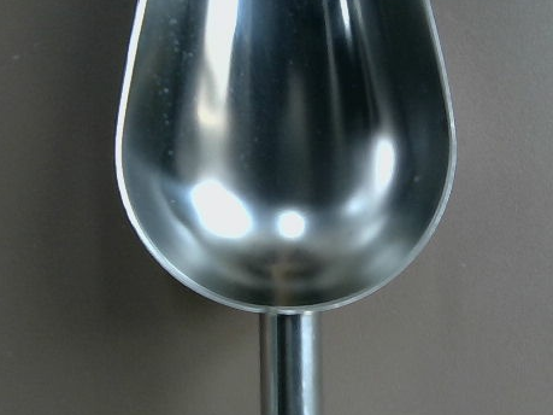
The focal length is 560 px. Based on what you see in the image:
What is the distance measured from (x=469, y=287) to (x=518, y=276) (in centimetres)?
1.9

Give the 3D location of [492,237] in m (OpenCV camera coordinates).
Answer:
(0.079, 0.011, 0.200)

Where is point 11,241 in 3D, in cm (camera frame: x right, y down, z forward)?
(-9.6, 1.3, 20.7)

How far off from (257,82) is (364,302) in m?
0.087

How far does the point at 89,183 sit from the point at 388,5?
120 mm

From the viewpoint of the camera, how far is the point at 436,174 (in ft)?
0.524

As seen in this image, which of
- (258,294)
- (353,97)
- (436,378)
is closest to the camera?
(258,294)

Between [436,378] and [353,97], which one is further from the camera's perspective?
[436,378]

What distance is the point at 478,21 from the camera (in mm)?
194

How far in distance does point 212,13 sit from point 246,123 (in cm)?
3.7

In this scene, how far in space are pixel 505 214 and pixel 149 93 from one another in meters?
0.130

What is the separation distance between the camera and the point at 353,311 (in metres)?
0.204

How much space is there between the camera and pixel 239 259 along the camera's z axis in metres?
0.168

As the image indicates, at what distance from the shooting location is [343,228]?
17.3 centimetres

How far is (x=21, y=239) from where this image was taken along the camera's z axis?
20.7cm

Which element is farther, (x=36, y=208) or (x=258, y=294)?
(x=36, y=208)

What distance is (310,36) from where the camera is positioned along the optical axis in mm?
183

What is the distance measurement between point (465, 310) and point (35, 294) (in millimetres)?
158

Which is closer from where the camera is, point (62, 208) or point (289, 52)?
point (289, 52)

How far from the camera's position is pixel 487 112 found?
0.645 ft

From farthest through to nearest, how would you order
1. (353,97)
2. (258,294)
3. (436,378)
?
1. (436,378)
2. (353,97)
3. (258,294)

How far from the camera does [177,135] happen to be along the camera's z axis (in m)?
0.175

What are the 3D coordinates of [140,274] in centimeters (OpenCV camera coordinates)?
(-5.0, 2.5, 20.6)
